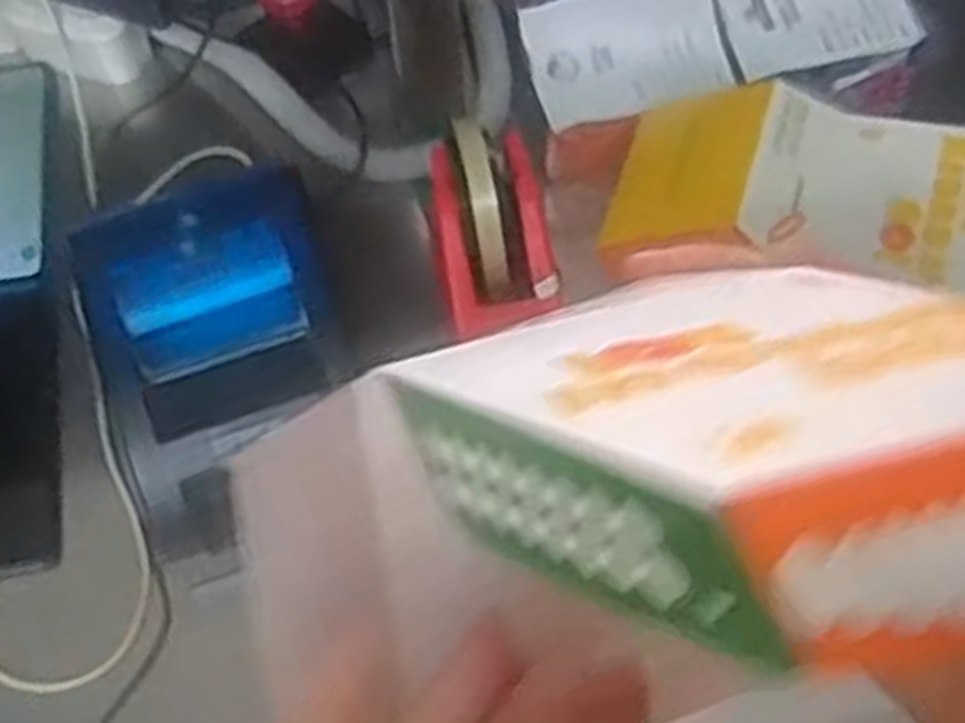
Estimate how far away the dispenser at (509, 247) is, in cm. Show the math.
Edges: (467, 120), (509, 328)
Real size ≈ 11.1 cm
Size in the image = √((509 - 467)² + (328 - 120)²) = 212 px
Focal length ≈ 1300 px
Depth = focal length · real size / size in the image = 1300 · 11.1 / 212 = 68.1 cm
